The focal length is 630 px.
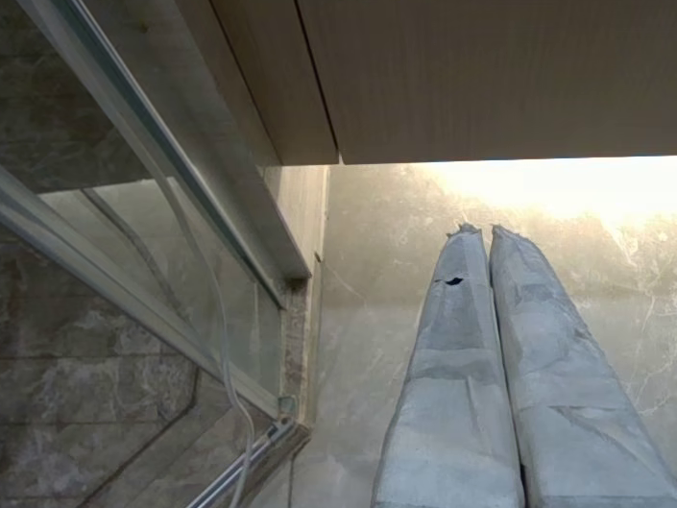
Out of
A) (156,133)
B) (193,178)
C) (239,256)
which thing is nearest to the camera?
(156,133)

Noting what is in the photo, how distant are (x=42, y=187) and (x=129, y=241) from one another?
3.31 inches

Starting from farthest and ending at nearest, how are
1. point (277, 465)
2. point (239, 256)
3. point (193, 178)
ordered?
point (277, 465), point (239, 256), point (193, 178)

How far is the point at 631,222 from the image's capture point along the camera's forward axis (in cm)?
78.6

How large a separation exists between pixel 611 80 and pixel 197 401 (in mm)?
551

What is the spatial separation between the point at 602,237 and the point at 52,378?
0.693m

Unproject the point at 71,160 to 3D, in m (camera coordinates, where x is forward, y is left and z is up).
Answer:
(0.346, 0.136, 0.047)

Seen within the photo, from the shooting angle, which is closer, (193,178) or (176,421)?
(193,178)

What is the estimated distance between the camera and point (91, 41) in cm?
37.6

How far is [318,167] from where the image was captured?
82.2 cm

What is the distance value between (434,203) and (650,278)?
0.301 metres

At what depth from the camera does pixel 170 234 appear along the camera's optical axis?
45.8cm

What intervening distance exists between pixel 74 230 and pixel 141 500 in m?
0.431

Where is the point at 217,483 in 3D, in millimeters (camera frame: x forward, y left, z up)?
(661, 125, -242)

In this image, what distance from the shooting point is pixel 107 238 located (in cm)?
37.5

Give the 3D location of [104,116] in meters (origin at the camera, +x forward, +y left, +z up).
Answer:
(0.377, 0.130, 0.076)

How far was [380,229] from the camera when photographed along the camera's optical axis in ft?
2.761

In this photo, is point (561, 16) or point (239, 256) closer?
point (561, 16)

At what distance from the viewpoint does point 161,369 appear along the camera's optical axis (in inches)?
29.77

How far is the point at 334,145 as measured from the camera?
0.616 meters

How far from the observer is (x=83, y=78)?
327mm

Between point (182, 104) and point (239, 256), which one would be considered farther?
point (239, 256)

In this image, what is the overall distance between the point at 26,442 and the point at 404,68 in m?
0.573
